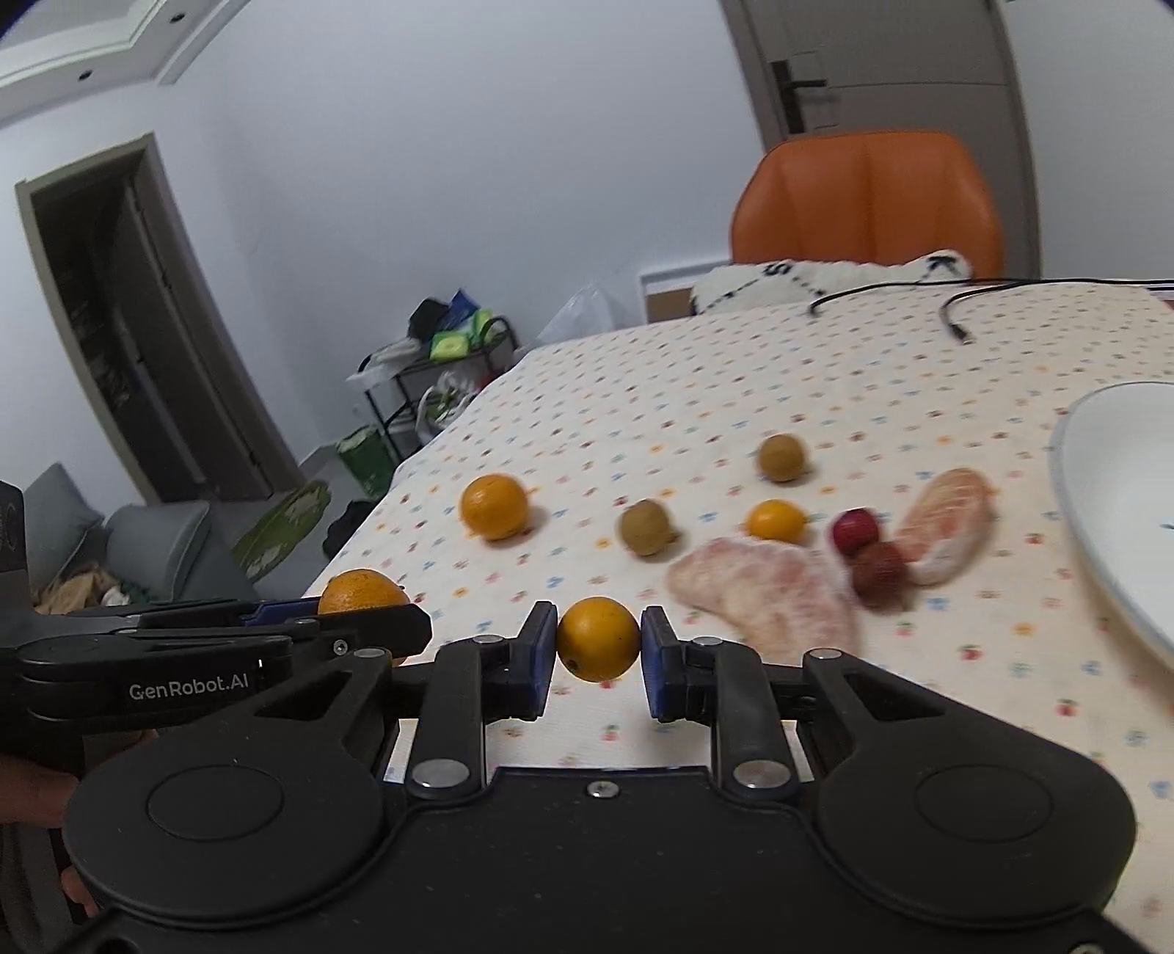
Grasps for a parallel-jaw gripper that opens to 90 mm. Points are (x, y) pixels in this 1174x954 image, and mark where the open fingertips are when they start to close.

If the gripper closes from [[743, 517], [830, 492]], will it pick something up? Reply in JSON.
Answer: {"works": false, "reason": "misses"}

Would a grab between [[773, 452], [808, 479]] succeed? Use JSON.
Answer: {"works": true}

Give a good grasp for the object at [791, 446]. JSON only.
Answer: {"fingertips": [[742, 476], [823, 457]]}

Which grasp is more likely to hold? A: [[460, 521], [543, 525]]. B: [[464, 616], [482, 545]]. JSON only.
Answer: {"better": "A", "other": "misses"}

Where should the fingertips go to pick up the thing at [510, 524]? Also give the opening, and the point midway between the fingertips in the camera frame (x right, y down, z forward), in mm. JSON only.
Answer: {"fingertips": [[453, 534], [550, 509]], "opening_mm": 61, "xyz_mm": [-60, 21, 313]}

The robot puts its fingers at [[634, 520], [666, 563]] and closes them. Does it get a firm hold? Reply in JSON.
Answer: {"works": true}

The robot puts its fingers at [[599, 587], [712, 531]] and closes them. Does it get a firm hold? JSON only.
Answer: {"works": false, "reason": "slips"}

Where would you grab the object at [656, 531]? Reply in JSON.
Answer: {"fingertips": [[607, 531], [695, 546]]}

